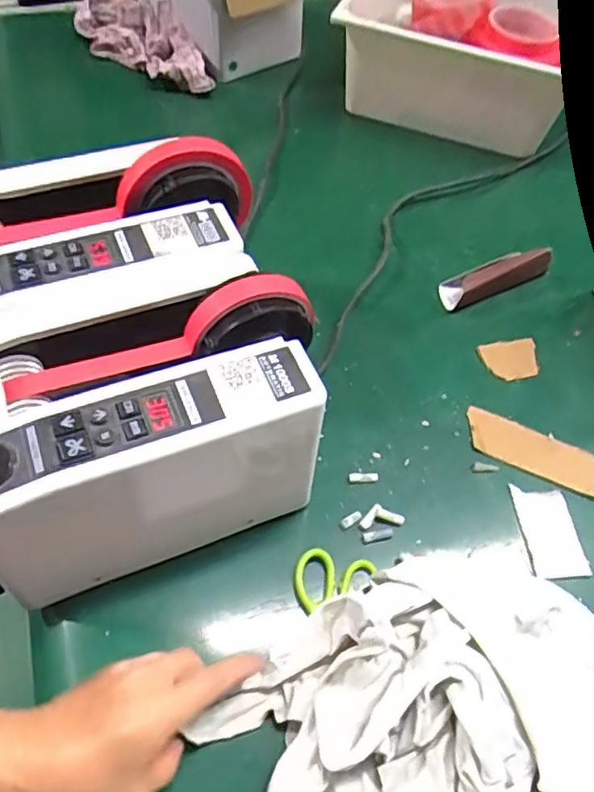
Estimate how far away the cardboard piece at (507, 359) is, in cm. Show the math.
Opposite edges: (478, 357), (535, 348)
Real size ~ 5.2 cm
Apparent size = sqrt((535 - 478)**2 + (357 - 348)**2) = 58 px
Focal length ~ 610 px
Depth = focal length * real size / apparent size = 610 * 5.2 / 58 = 54.7 cm
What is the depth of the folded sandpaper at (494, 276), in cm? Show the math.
Opposite edges: (439, 299), (552, 251)
Real size ~ 12.0 cm
Apparent size = sqrt((552 - 439)**2 + (299 - 251)**2) = 123 px
Depth = focal length * real size / apparent size = 610 * 12.0 / 123 = 59.5 cm
